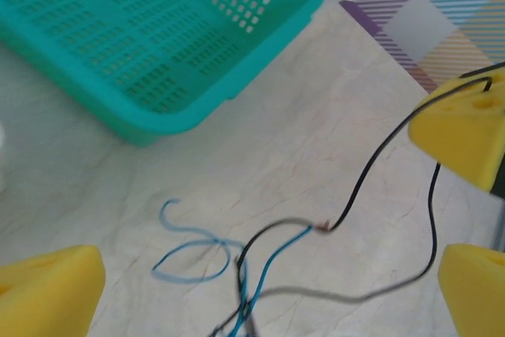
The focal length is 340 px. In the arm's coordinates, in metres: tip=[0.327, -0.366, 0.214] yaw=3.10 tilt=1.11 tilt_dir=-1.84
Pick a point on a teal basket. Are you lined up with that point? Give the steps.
Teal basket: pixel (152, 23)
Where the gripper would land if it went straight down: (158, 325)
Gap right in the image ~ -0.059 m
Gap up in the image ~ 0.282 m
Image right, in the arm's axes = (cos(yaw), sin(yaw)) = (cos(3.10), sin(3.10)) = (-0.999, 0.042)
Image up, in the arm's axes = (-sin(yaw), cos(yaw)) = (-0.042, -0.999)
Move = gap right * image right + gap up * image up = -0.059 * (-0.999, 0.042) + 0.282 * (-0.042, -0.999) = (0.047, -0.284) m
New position = tip + move = (0.327, -0.366) + (0.047, -0.284) = (0.374, -0.650) m
Distance to move = sqrt(0.047**2 + (-0.284)**2) = 0.288 m
Lined up (within 0.02 m)? 0.288 >= 0.02, so no
